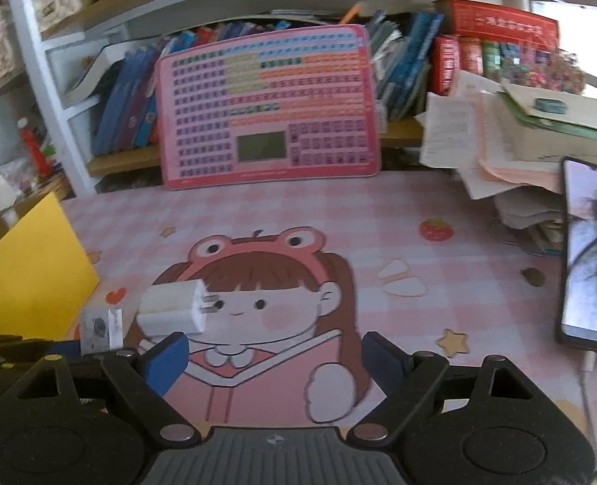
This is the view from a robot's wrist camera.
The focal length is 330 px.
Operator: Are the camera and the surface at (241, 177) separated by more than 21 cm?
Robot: yes
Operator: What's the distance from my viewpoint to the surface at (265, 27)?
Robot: Its depth is about 41.7 cm.
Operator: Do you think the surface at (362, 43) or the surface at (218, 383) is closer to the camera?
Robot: The surface at (218, 383) is nearer.
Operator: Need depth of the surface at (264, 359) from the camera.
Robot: Approximately 22.6 cm.
